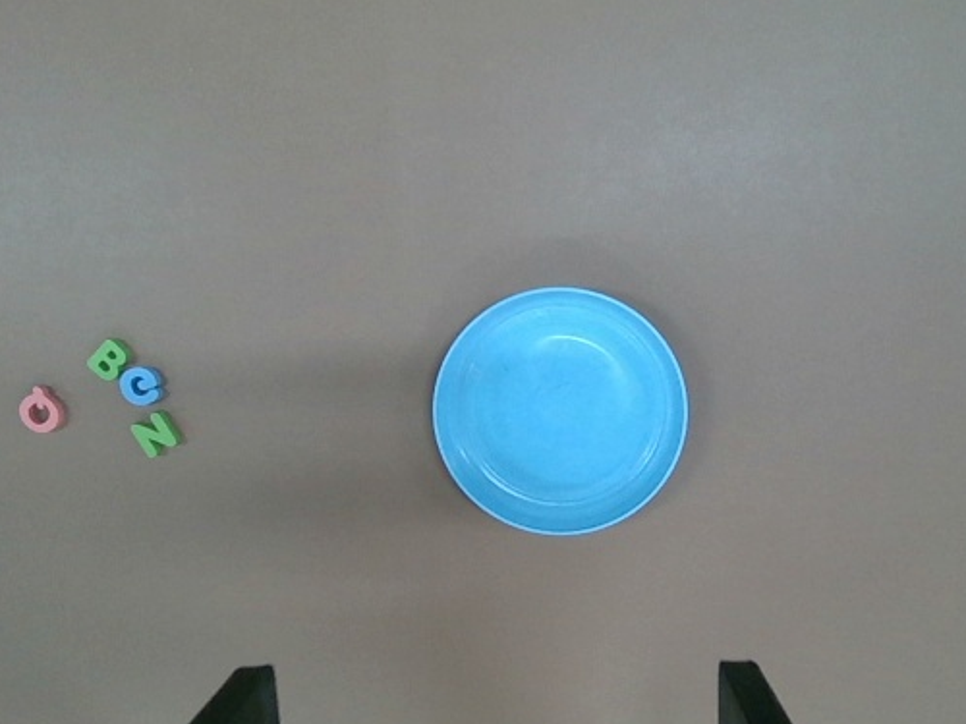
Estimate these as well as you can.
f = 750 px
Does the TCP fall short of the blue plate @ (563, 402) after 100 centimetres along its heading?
No
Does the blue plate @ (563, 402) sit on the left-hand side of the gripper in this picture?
No
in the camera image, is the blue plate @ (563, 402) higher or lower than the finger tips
Higher
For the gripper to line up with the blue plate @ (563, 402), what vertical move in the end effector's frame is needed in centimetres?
Up: 1.0 centimetres
